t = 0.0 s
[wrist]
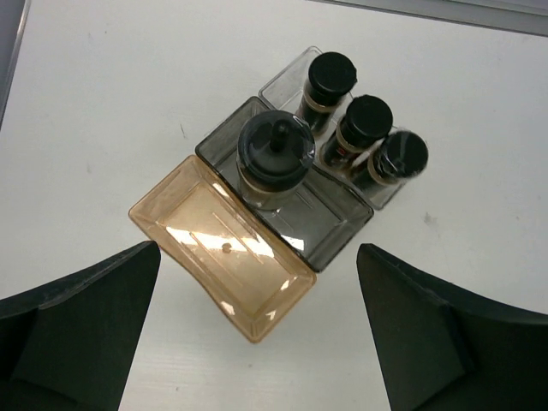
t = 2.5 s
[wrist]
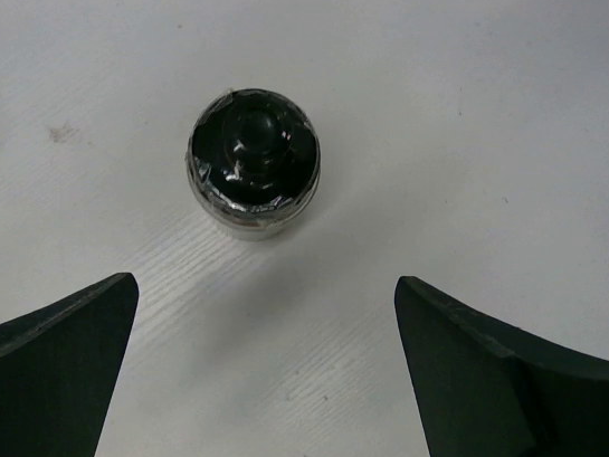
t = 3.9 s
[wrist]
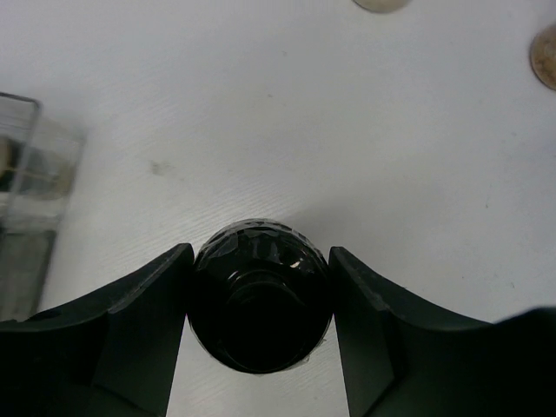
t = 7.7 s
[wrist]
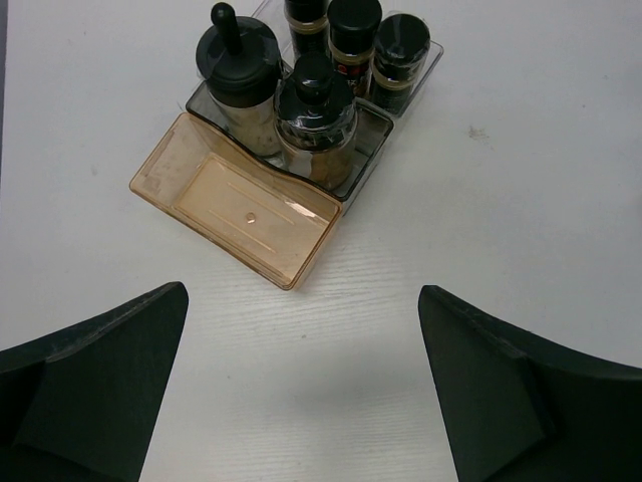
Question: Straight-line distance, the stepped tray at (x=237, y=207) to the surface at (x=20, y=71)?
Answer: 29.7cm

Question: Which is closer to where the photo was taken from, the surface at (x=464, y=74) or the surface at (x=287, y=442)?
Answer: the surface at (x=287, y=442)

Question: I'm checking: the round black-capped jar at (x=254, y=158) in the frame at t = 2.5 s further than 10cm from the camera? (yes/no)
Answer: yes

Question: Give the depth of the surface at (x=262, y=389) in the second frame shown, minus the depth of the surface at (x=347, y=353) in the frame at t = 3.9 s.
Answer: 16.5cm

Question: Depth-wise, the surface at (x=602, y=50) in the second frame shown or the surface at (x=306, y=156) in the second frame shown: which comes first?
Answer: the surface at (x=306, y=156) in the second frame shown

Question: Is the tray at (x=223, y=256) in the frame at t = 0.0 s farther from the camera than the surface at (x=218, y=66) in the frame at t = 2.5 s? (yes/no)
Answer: yes

